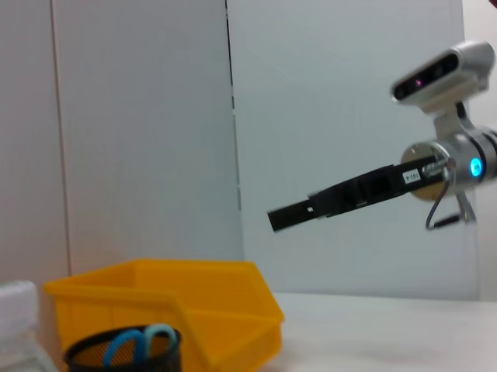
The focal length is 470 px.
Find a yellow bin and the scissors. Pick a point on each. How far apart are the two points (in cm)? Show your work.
Yellow bin: at (225, 311), depth ~ 54.4 cm
Scissors: at (142, 339), depth ~ 31.5 cm
Gap across the image ~ 6.3 cm
Depth gap = 54.4 - 31.5 = 22.9 cm
Total distance = sqrt(gap across the image**2 + depth gap**2) = sqrt(6.3**2 + 22.9**2) = 23.8 cm
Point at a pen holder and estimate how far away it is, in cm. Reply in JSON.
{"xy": [85, 356], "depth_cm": 35.5}
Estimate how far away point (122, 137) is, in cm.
63.4
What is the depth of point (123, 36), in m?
0.65
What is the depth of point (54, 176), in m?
0.54
